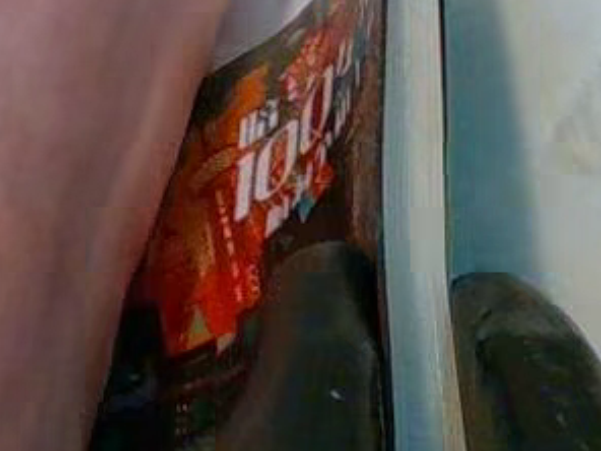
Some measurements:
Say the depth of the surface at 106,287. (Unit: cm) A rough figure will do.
15 centimeters
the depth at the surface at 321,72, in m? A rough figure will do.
0.17 meters
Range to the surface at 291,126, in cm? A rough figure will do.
17 centimeters
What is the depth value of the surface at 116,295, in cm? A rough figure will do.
15 centimeters
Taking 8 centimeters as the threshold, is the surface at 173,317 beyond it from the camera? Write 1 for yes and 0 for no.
1
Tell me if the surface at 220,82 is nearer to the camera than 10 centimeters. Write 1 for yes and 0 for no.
0
